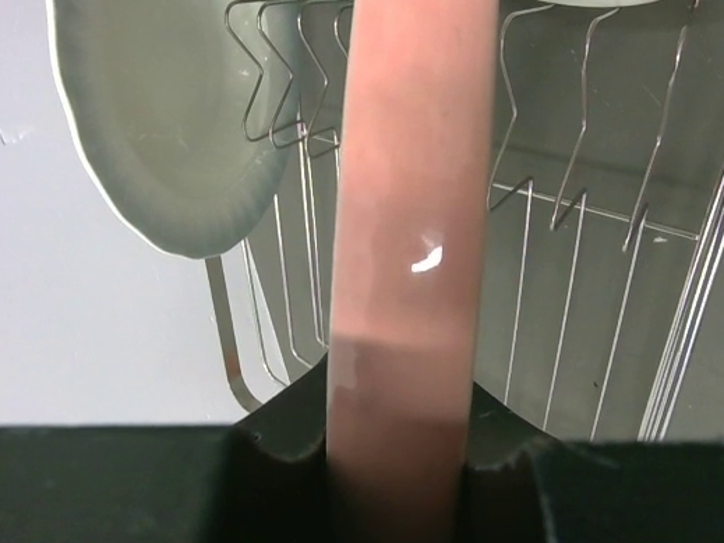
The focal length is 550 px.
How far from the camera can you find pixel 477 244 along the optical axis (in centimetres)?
6.7

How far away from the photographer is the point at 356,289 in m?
0.07

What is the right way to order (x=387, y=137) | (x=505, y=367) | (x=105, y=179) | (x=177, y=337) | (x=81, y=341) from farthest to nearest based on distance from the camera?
1. (x=177, y=337)
2. (x=81, y=341)
3. (x=505, y=367)
4. (x=105, y=179)
5. (x=387, y=137)

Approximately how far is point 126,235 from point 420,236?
476 millimetres

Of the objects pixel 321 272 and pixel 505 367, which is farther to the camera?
pixel 321 272

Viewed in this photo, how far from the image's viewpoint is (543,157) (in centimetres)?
30.4

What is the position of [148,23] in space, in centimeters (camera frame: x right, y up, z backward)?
(-9.7, 11.3, -24.9)

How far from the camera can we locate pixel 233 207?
0.31 m

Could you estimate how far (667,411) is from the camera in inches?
12.23

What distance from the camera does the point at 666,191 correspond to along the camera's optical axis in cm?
26.5

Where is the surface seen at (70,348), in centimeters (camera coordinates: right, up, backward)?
(-24.5, -6.4, -46.7)

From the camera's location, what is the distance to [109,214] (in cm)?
47.8

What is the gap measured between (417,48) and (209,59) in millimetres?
264

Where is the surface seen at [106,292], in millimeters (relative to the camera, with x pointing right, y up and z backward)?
(-222, -18, -482)

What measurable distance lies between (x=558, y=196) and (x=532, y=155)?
0.03 m

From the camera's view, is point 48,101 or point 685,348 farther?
point 48,101

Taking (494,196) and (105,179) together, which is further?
(494,196)

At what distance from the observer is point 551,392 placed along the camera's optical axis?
1.200ft

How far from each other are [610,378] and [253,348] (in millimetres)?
378

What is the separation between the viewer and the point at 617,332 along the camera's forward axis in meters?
0.31

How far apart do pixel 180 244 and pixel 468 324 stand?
0.23 m

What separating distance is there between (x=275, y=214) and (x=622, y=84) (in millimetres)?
325

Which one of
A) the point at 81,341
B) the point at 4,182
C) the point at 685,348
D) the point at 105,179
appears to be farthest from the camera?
the point at 81,341
